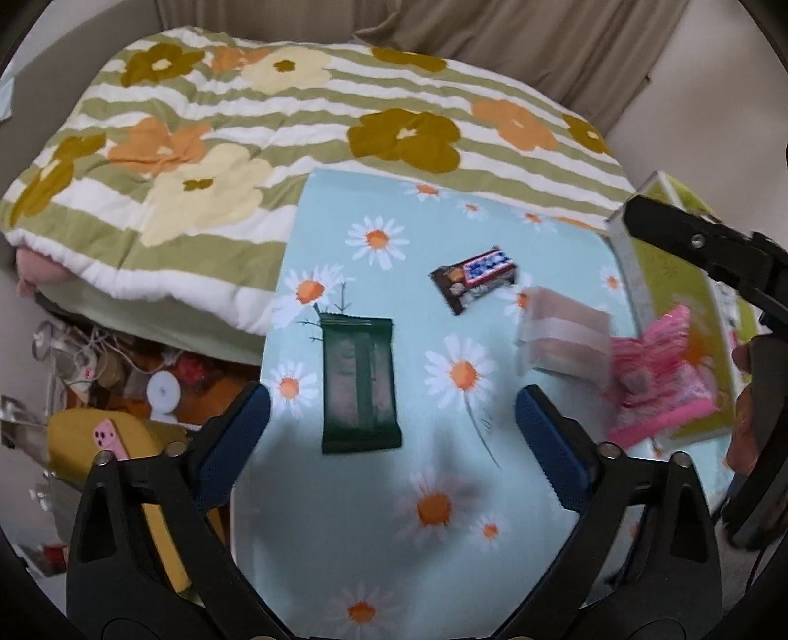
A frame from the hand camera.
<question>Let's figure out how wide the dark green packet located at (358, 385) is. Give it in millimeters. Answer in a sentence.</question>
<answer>The width of the dark green packet located at (358, 385) is 50 mm.</answer>
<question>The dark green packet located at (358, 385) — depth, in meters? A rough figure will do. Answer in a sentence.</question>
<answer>The z-distance from the camera to the dark green packet located at (358, 385) is 0.20 m.</answer>
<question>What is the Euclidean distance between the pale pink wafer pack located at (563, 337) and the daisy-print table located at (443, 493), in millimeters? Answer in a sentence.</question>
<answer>The distance separating the pale pink wafer pack located at (563, 337) and the daisy-print table located at (443, 493) is roughly 151 mm.</answer>
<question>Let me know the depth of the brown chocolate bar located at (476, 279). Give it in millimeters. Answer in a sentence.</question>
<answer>The brown chocolate bar located at (476, 279) sits 242 mm from the camera.</answer>
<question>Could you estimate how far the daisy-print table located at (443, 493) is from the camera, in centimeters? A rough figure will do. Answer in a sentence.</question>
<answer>The depth of the daisy-print table located at (443, 493) is 18 cm.</answer>
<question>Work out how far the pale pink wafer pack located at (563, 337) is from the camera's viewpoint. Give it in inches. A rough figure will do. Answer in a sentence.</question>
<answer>From the lens, the pale pink wafer pack located at (563, 337) is about 9 in away.</answer>
